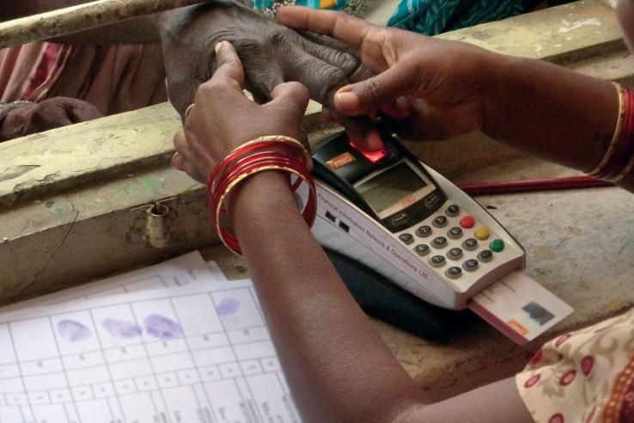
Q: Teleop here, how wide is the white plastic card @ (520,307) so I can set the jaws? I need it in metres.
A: 0.050 metres
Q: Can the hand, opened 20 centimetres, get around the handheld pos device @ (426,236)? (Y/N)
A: Y
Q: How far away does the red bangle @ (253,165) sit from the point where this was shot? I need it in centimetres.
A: 87.8 centimetres
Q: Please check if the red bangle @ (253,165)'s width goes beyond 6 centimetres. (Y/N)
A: Y
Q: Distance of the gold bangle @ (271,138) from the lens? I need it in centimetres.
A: 88.6 centimetres
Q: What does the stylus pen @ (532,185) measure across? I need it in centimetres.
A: 0.9 centimetres
